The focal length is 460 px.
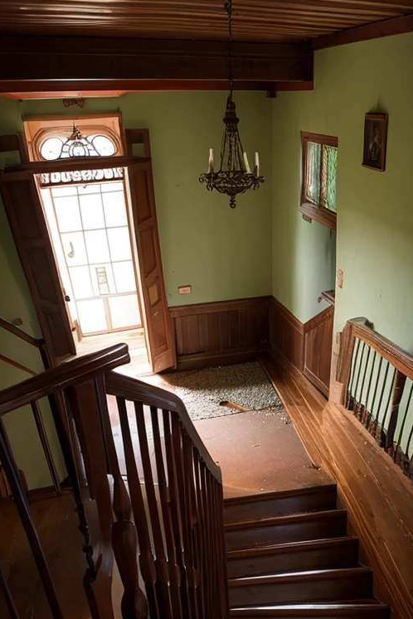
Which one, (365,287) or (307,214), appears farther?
(307,214)

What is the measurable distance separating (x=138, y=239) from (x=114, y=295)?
1.94 metres

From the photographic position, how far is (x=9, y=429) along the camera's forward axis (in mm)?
4103

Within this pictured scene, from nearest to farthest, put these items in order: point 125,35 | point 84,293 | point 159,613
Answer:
point 159,613, point 125,35, point 84,293

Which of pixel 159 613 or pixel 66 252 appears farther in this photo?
pixel 66 252

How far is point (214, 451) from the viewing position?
174 inches

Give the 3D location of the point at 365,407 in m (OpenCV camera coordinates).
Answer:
(1.21, 0.75, 3.48)

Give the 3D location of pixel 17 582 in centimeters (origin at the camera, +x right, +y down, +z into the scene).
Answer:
(-70, 101, 170)

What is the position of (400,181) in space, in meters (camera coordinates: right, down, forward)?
(1.27, -0.85, 3.00)

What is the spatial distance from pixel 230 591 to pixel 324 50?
4.13 meters

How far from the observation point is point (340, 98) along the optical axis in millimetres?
3693

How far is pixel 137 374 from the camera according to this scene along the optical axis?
5.98m

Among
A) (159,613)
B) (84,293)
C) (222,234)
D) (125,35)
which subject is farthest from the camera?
(84,293)

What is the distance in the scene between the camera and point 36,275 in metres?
4.95

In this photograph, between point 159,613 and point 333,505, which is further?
point 333,505

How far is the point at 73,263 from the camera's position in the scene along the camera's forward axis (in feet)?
22.3

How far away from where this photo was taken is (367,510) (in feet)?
10.4

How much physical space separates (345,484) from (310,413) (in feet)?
4.49

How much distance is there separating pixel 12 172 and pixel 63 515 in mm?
3627

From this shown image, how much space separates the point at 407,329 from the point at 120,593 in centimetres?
237

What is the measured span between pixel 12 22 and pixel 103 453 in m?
2.79

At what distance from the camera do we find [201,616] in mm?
1884

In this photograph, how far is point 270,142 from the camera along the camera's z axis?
5457 millimetres
